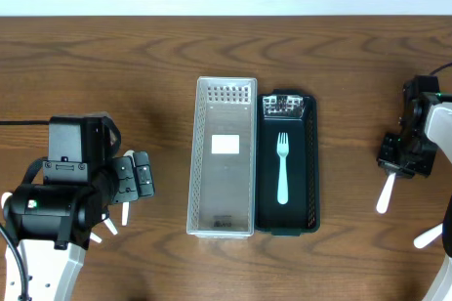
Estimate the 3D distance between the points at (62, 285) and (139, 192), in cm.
22.3
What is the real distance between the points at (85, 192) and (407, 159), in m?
0.592
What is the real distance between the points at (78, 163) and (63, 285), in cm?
13.4
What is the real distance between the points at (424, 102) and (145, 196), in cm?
45.2
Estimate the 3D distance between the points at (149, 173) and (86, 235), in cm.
18.3
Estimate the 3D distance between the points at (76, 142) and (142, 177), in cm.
16.5
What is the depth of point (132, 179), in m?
0.627
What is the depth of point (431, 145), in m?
0.764
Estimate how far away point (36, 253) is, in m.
0.430
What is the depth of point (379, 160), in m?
0.862
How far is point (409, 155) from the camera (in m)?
0.811
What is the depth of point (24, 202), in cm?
44.7
